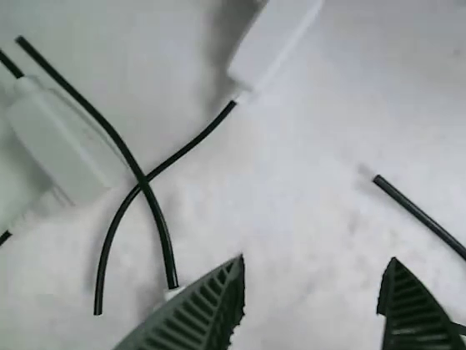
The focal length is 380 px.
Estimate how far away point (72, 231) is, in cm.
19.4
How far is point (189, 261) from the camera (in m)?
0.200
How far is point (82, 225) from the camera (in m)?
0.194
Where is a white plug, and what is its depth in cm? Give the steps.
Location: (278, 25)
Opposite edges: (251, 22), (290, 51)
Apparent size = sqrt((290 - 251)^2 + (51 - 22)^2) = 49 px
True size: about 2.1 cm
Depth = focal length * true size / apparent size = 380 * 2.1 / 49 = 16.3 cm
